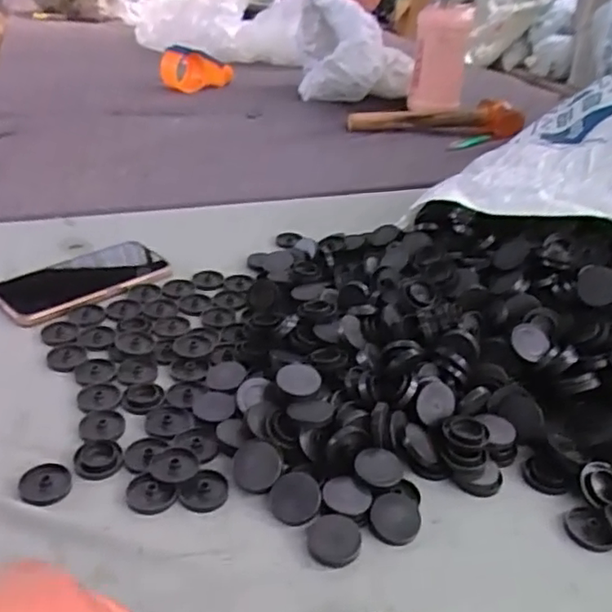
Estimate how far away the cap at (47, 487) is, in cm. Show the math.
Edge pixels: (17, 485), (71, 485)
Actual size parallel to the image plane ≈ 3.6 cm
Size in the image = 71 - 17 = 54 px
Focal length ≈ 650 px
Depth = focal length × actual size / size in the image = 650 × 3.6 / 54 = 43.3 cm
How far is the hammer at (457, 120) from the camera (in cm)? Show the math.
Edge pixels: (349, 114), (524, 123)
Actual size parallel to the image plane ≈ 30.7 cm
Size in the image = √((524 - 349)² + (123 - 114)²) = 175 px
Depth = focal length × actual size / size in the image = 650 × 30.7 / 175 = 114.0 cm
